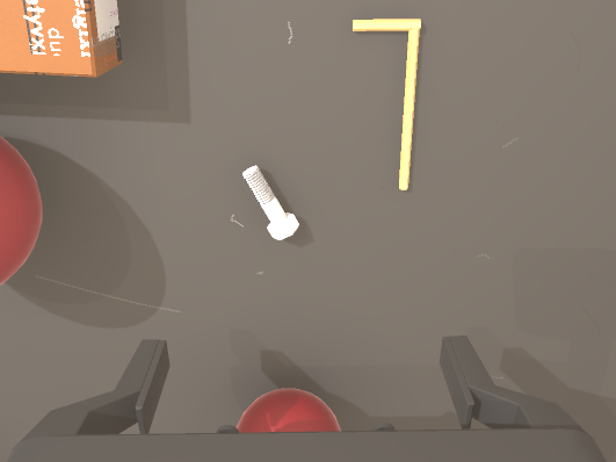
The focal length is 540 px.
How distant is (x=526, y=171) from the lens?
0.617ft

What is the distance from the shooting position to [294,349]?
22.0 cm

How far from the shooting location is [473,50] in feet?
0.556

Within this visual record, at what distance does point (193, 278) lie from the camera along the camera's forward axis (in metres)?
0.204

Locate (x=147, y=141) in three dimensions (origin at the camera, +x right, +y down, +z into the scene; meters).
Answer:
(-0.053, -0.030, 0.180)

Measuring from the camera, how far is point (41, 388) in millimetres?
226

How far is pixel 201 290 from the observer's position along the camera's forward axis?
0.679 feet

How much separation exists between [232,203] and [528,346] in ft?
0.438

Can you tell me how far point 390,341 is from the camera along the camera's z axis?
219 mm

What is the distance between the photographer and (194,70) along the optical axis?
171 mm

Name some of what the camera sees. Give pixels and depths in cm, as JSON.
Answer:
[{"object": "hex key", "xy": [410, 84], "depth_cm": 17.1}, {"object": "bolt", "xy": [270, 206], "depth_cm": 18.4}]

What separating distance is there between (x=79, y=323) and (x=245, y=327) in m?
0.064

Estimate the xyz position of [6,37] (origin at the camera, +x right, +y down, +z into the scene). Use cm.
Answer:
(-7.9, -5.0, 14.1)

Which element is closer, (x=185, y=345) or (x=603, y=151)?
(x=603, y=151)

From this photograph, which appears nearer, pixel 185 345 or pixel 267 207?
pixel 267 207

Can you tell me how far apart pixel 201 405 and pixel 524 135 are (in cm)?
16.7

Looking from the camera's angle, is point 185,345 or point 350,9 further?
point 185,345

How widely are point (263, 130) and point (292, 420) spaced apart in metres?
0.105
